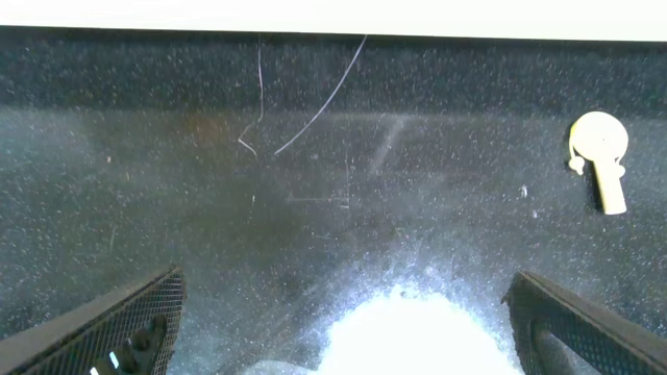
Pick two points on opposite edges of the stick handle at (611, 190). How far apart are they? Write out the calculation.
Physical size ≈ 5.1 cm
Edge pixels: (606, 160), (616, 214)
Apparent size = √((616 − 606)² + (214 − 160)²) = 55 px
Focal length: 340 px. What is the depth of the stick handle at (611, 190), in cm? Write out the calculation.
Distance from the camera = focal length × physical size / apparent size = 340 × 5.1 / 55 = 31.5 cm
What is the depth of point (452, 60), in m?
0.35
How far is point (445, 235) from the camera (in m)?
0.31
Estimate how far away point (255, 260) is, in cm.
30.2
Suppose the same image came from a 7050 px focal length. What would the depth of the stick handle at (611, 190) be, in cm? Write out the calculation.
Distance from the camera = focal length × physical size / apparent size = 7050 × 5.1 / 55 = 653.7 cm
